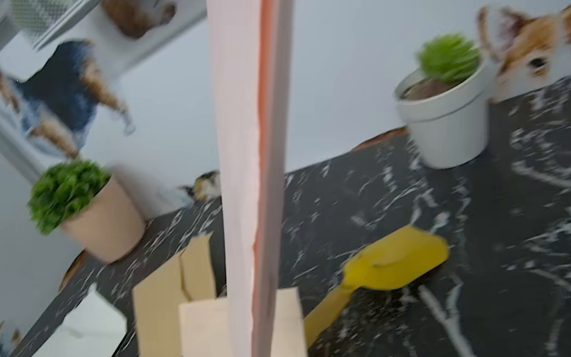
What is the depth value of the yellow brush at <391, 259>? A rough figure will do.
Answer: The yellow brush at <391, 259> sits about 32 cm away.
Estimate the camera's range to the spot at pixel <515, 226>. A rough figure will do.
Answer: 33 cm.
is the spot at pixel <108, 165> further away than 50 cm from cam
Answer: Yep.
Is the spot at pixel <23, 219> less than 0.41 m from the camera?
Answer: Nope.
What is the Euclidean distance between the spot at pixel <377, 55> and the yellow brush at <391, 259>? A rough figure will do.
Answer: Roughly 30 cm in a straight line.
